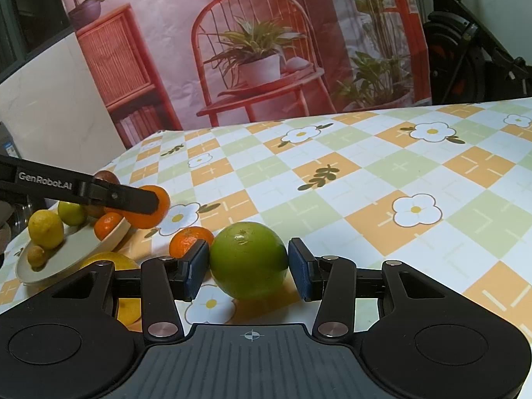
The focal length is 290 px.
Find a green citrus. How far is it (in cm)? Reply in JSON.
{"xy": [248, 265], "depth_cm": 12.9}
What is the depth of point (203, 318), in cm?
17.4
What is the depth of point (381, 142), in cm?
29.8
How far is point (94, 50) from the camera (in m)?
0.77
